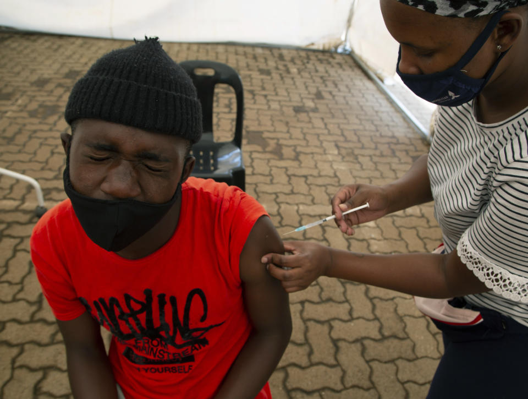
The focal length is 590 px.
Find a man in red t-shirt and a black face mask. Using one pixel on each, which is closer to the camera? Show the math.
Man in red t-shirt: at (154, 247), depth ≈ 81.1 cm
Black face mask: at (115, 216), depth ≈ 73.0 cm
Depths: 73.0 < 81.1
Closer to the camera: black face mask
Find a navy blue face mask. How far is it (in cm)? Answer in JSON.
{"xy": [453, 76], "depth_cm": 73.8}
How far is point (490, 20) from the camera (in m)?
0.676
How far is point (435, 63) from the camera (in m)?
0.731
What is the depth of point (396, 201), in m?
1.063
